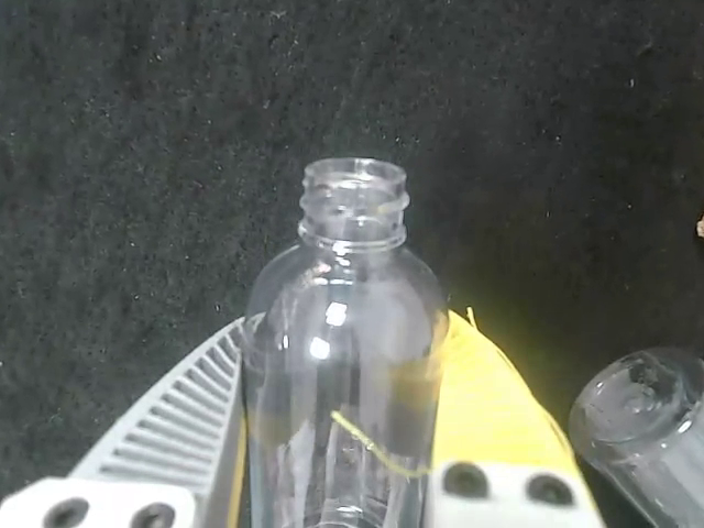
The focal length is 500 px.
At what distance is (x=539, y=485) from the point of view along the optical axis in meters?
0.08

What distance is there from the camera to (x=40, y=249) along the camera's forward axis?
15.9cm

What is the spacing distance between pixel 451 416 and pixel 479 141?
95mm

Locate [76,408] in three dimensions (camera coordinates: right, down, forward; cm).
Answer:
(-8.4, 4.8, 16.1)

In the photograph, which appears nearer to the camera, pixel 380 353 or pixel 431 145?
pixel 380 353

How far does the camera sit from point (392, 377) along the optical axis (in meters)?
0.10

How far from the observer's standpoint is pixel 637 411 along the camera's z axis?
5.71 inches

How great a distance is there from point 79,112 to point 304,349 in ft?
0.37

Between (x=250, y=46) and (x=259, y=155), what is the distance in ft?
0.11

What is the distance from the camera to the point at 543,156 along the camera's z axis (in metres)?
0.16

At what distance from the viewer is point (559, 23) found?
0.16m

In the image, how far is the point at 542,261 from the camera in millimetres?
159

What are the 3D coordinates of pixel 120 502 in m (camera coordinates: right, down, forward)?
(-0.031, 0.035, 0.071)

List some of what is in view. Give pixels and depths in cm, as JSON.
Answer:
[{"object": "bottle", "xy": [343, 396], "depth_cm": 9.7}]

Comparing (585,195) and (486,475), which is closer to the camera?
(486,475)

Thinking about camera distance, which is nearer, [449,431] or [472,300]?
[449,431]

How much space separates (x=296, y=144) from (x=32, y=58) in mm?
87

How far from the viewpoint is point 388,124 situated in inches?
6.22
